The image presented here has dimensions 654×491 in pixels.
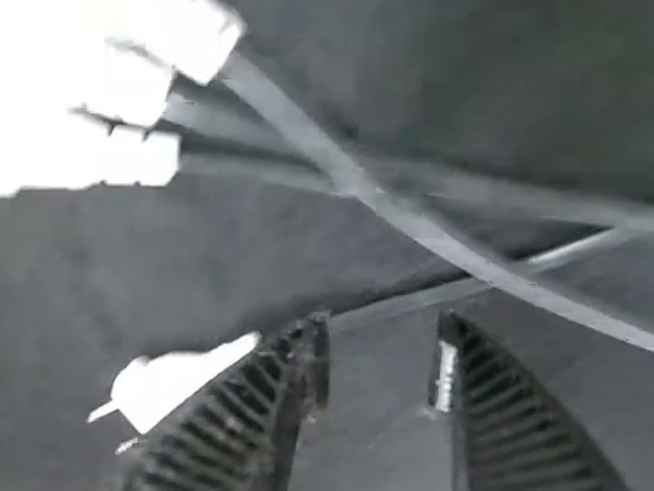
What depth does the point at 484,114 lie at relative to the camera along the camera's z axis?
13.2cm

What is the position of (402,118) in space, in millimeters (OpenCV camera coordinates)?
(16, -27, 134)

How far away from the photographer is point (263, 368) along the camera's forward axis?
11.4cm

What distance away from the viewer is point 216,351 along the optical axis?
167 mm

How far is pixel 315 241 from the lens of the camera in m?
0.15

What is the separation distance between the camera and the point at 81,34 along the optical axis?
12.9 cm

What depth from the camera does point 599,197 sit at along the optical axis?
13.6cm

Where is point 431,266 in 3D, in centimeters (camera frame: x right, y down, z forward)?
(2.5, 0.5, 14.9)

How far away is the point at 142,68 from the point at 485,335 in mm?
86

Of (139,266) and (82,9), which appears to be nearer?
(82,9)

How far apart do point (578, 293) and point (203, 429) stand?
0.307 ft

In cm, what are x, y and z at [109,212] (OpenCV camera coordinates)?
(-4.9, -0.8, 15.3)

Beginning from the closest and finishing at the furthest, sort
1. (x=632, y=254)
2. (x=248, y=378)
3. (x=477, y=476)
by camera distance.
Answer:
1. (x=477, y=476)
2. (x=248, y=378)
3. (x=632, y=254)

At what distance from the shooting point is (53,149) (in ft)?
0.45

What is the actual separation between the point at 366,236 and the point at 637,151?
0.06 m

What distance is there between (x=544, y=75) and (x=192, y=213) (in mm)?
83

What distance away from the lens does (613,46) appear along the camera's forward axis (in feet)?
0.40

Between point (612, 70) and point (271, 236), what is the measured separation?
0.267 feet

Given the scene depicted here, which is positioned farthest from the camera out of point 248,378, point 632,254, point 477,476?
point 632,254

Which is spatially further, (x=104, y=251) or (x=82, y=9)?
(x=104, y=251)

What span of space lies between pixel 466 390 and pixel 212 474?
0.04 metres

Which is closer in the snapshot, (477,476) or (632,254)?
(477,476)

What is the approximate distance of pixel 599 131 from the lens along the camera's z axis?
5.13 inches
